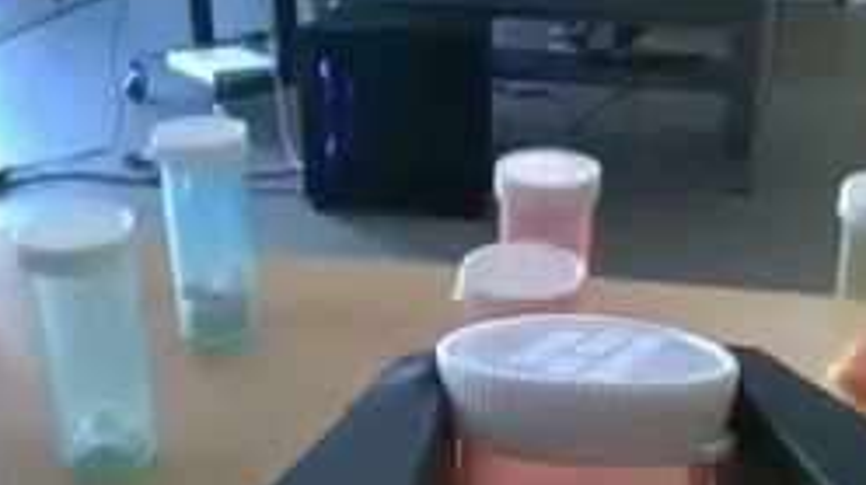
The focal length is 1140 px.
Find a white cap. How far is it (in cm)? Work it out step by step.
Pixel: (577, 389)
Edges: (445, 389), (735, 389)
Span in the image = 735 - 445 = 290 px
Real span ~ 2.4 cm
Distance = focal length * real span / span in the image = 1140 * 2.4 / 290 = 9.4 cm
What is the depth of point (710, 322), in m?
0.349
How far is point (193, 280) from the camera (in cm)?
32.2
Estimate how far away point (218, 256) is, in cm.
31.9
